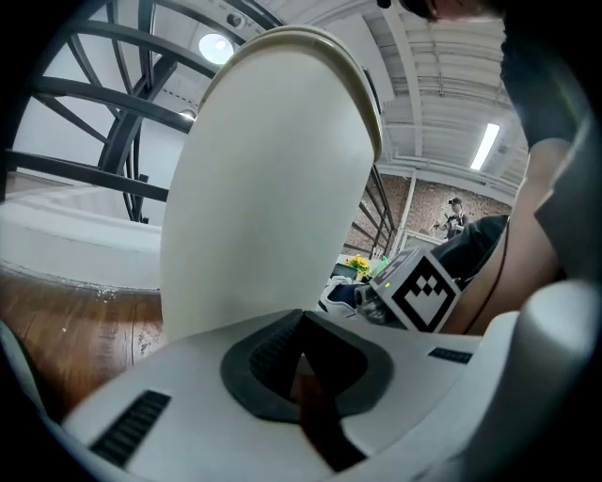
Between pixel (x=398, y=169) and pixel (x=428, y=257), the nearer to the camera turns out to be pixel (x=428, y=257).
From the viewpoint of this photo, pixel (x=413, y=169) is 344 centimetres away.
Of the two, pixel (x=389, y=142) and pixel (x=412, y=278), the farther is pixel (x=389, y=142).
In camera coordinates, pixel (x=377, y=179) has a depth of 142 centimetres.
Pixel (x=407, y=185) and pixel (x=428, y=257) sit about 500 centimetres from each other.
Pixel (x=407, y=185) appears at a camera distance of 362 centimetres.
